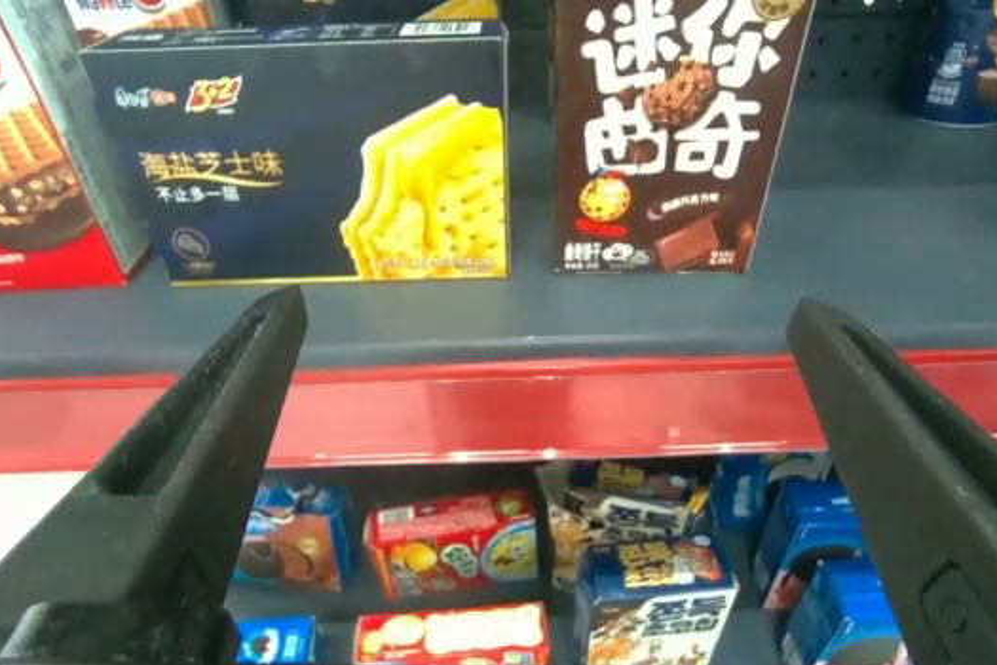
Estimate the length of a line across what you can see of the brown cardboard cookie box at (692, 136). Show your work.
Physical span ≈ 9.1 cm
Endpoints: (555, 136), (781, 136)
Span in the image = 781 - 555 = 226 px
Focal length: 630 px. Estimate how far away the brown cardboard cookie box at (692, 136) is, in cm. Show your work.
Depth = focal length × physical span / span in the image = 630 × 9.1 / 226 = 25.4 cm
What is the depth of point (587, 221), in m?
0.275
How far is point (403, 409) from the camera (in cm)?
25.2
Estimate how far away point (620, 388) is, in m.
0.251
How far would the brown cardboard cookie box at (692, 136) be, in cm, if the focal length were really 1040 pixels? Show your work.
Depth = focal length × physical span / span in the image = 1040 × 9.1 / 226 = 41.9 cm
